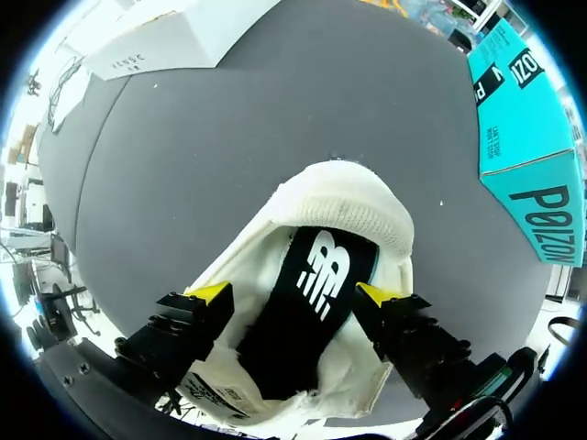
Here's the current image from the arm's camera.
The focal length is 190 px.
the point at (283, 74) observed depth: 0.169 m.
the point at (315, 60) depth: 0.168 m.
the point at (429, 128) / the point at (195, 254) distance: 0.279 m.
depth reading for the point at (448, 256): 0.157 m.
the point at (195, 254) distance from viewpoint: 0.169 m.
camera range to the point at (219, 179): 0.170 m.
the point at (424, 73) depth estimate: 0.161 m.
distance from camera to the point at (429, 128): 0.160 m.
